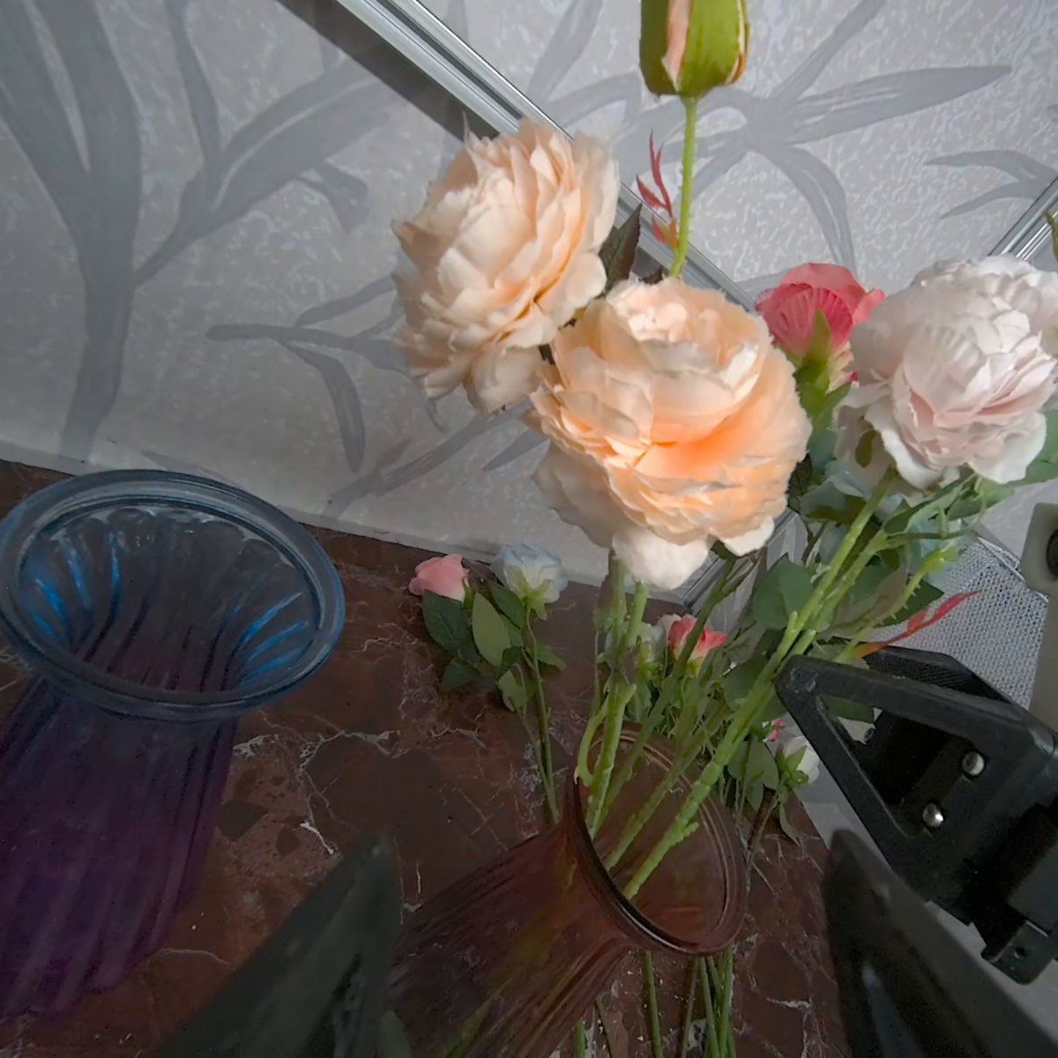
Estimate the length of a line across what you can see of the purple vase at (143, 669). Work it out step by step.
Real span ≈ 22.6 cm
Opposite edges: (57, 1012), (192, 478)
Span in pixels = √((192 − 57)² + (1012 − 478)²) = 551 px
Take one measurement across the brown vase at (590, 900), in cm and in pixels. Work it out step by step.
Real span ≈ 19.4 cm
Opposite edges: (398, 1017), (727, 817)
Span in pixels = √((727 − 398)² + (1017 − 817)²) = 385 px
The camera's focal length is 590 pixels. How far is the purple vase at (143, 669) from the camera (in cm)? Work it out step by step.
Distance = focal length × real span ÷ span in pixels = 590 × 22.6 ÷ 551 = 24.2 cm
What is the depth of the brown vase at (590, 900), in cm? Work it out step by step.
Distance = focal length × real span ÷ span in pixels = 590 × 19.4 ÷ 385 = 29.7 cm
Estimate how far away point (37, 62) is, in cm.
34.5
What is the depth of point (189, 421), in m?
0.508
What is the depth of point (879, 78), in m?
0.566
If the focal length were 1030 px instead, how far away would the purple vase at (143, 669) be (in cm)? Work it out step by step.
Distance = focal length × real span ÷ span in pixels = 1030 × 22.6 ÷ 551 = 42.2 cm
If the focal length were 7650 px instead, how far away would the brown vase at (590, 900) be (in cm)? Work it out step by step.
Distance = focal length × real span ÷ span in pixels = 7650 × 19.4 ÷ 385 = 385.5 cm
